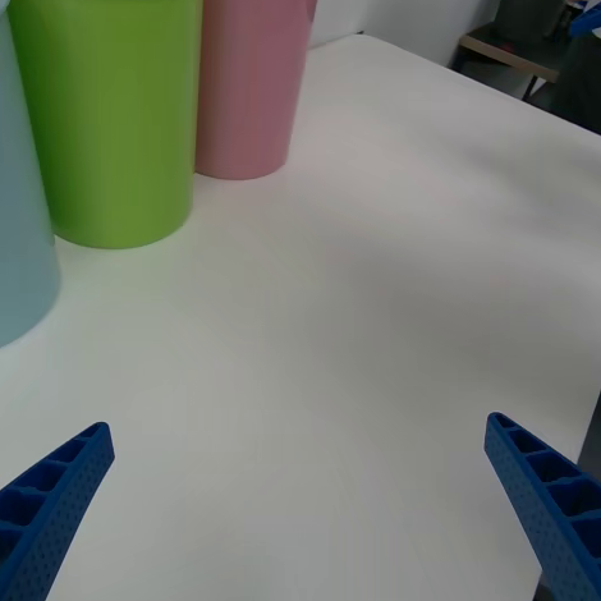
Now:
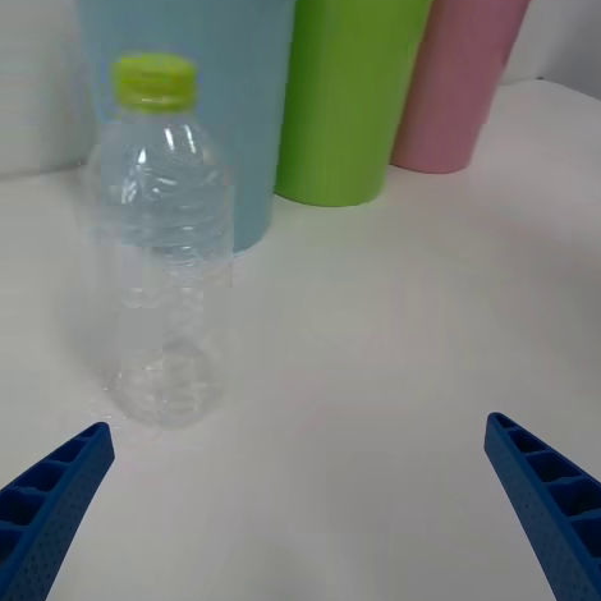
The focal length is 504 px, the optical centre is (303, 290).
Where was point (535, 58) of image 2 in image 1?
[350, 13]
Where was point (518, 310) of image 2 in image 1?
[334, 345]
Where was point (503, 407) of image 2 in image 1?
[319, 472]
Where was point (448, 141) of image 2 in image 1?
[257, 145]
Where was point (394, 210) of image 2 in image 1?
[206, 236]
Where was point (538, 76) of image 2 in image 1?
[358, 30]
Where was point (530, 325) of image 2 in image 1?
[345, 362]
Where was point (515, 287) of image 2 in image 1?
[332, 315]
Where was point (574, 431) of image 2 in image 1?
[386, 482]
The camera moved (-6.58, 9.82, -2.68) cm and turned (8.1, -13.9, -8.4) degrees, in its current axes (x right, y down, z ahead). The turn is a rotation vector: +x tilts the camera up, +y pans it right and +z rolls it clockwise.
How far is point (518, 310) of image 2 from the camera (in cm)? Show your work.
Match in image 1: (334, 345)
Lens distortion: small
Without the rotation = (334, 345) rotated by (-8.1, 13.9, 8.4) degrees = (449, 437)
Disparity in y = 437 − 310 = 127 px
Pixels from centre = 437 − 290 = 147 px
Depth = (focal length × move down − pixels from centre × move ahead) / disparity = (504 × 9.82 − 147 × (-2.68)) / 127 = (4949.28 − (-393.96)) / 127 = 5343.24 / 127 = 42.1 cm
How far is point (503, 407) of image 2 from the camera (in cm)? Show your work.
Match in image 1: (319, 472)
Lens distortion: small
Without the rotation = (319, 472) rotated by (-8.1, 13.9, 8.4) degrees = (414, 575)
Disparity in y = 575 − 407 = 168 px
Pixels from centre = 575 − 290 = 285 px
Depth = (focal length × move down − pixels from centre × move ahead) / disparity = (504 × 9.82 − 285 × (-2.68)) / 168 = (4949.28 − (-763.8)) / 168 = 5713.08 / 168 = 34.0 cm
